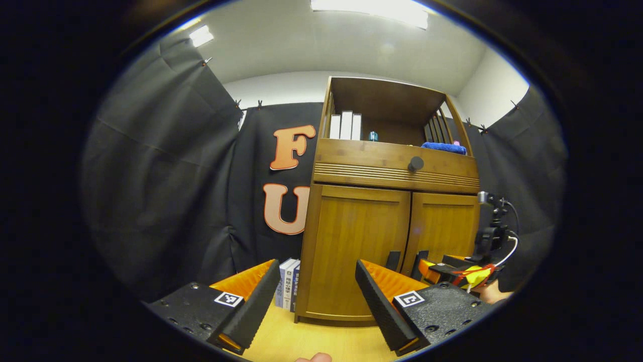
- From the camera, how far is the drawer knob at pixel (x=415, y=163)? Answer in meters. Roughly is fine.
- 0.36m
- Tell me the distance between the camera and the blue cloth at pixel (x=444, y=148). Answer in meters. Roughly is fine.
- 0.41m
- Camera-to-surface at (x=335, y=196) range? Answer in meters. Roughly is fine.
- 0.41m
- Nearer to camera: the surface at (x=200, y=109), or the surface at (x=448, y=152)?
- the surface at (x=448, y=152)
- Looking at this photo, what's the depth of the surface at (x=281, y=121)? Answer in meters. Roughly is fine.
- 0.99m
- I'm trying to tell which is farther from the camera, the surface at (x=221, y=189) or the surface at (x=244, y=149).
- the surface at (x=244, y=149)
